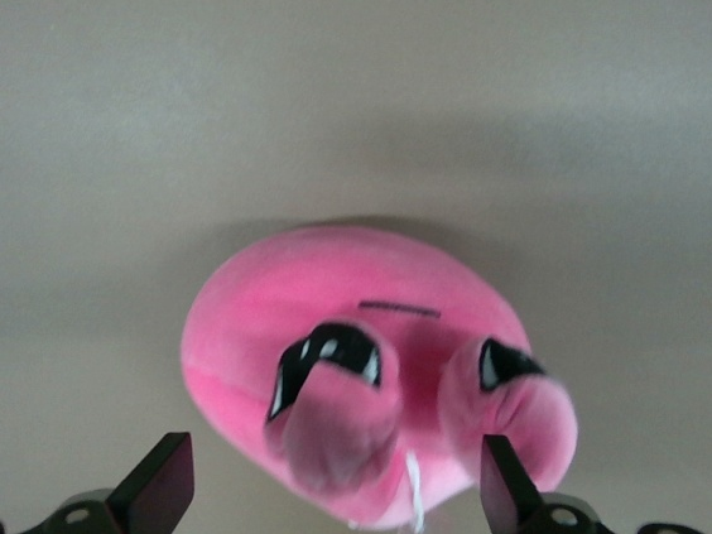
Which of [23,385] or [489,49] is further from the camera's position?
[23,385]

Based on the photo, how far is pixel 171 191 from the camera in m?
0.300

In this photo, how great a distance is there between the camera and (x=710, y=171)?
31.4 centimetres

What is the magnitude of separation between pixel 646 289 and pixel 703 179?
3.15 inches

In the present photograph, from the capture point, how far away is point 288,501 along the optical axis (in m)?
0.366

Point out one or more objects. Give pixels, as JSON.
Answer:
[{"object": "toy", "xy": [338, 323]}]

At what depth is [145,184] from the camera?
0.299m

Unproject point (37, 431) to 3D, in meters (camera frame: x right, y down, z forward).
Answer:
(-0.221, 0.114, 0.339)

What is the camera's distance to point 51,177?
11.60 inches

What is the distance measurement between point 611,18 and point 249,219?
0.248 m

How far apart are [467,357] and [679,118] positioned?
0.761 feet

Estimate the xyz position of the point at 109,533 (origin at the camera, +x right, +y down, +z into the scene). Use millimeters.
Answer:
(-52, 56, 101)

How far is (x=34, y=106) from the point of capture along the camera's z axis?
28.4 cm

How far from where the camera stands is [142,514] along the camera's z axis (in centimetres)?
11.9

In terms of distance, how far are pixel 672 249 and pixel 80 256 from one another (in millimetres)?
389

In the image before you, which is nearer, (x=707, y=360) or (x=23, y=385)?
(x=23, y=385)

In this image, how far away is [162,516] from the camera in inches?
5.09
